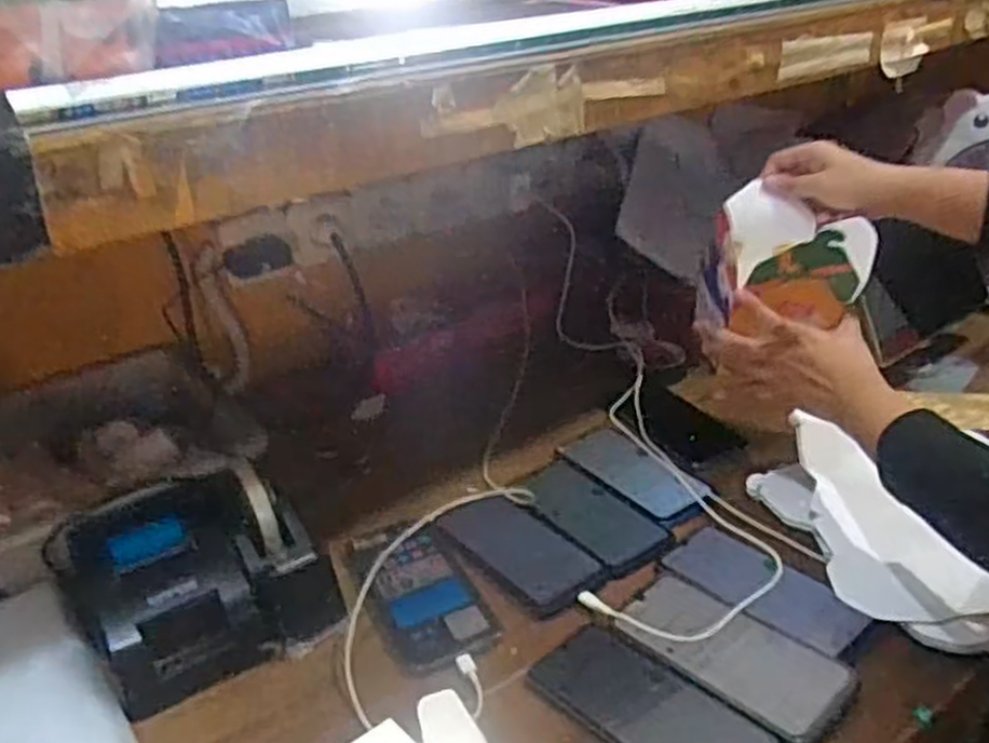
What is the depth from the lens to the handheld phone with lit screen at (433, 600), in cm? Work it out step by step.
Opposite edges: (364, 539), (447, 666)
Real size across the view ≈ 12.6 cm
Size in pixels = √((447 − 364)² + (666 − 539)²) = 152 px
Focal length ≈ 860 px
Depth = focal length × real size ÷ size in pixels = 860 × 12.6 ÷ 152 = 71.3 cm
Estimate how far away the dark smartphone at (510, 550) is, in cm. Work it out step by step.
Opposite edges: (453, 511), (573, 602)
Real size across the view ≈ 13.2 cm
Size in pixels = √((573 − 453)² + (602 − 511)²) = 151 px
Depth = focal length × real size ÷ size in pixels = 860 × 13.2 ÷ 151 = 75.2 cm
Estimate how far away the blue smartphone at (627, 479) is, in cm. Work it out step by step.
Opposite edges: (581, 438), (687, 509)
Real size across the view ≈ 12.5 cm
Size in pixels = √((687 − 581)² + (509 − 438)²) = 128 px
Depth = focal length × real size ÷ size in pixels = 860 × 12.5 ÷ 128 = 84.0 cm
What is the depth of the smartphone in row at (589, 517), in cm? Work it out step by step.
Opposite edges: (540, 471), (649, 559)
Real size across the view ≈ 12.9 cm
Size in pixels = √((649 − 540)² + (559 − 471)²) = 140 px
Depth = focal length × real size ÷ size in pixels = 860 × 12.9 ÷ 140 = 79.2 cm
